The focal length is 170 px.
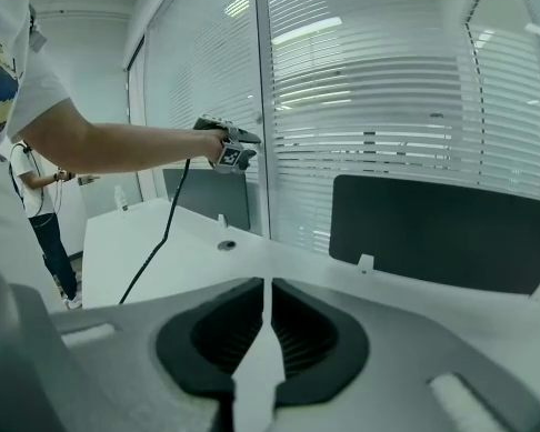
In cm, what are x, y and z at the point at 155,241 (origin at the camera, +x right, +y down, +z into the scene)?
(-47.5, 11.7, 61.7)

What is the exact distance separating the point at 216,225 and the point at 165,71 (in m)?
1.053

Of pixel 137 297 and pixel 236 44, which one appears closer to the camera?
pixel 137 297

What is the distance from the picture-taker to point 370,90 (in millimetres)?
288

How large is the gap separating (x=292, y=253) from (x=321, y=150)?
32.1 centimetres

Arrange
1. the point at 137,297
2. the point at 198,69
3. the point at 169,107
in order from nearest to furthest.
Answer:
the point at 137,297 → the point at 198,69 → the point at 169,107

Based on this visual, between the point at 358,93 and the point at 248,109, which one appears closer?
the point at 358,93

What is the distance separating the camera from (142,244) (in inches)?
23.09

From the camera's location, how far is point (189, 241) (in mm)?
617

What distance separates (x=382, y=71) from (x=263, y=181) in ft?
1.486

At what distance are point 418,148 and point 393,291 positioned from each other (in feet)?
1.077

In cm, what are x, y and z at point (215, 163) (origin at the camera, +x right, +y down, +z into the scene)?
(-12.8, -12.0, 36.4)

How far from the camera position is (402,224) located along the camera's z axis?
1.046 ft

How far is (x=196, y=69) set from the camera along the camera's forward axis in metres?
0.570

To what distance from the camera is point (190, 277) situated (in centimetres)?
44.4

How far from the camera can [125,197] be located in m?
0.912

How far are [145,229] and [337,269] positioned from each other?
0.841m

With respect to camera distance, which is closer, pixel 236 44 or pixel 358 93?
pixel 358 93

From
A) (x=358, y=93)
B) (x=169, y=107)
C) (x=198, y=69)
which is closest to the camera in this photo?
(x=358, y=93)

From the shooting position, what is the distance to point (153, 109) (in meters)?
0.938

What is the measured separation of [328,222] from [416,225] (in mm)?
224

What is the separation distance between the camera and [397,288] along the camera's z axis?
0.336m

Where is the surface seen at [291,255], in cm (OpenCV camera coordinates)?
(6.7, 12.4, 51.5)
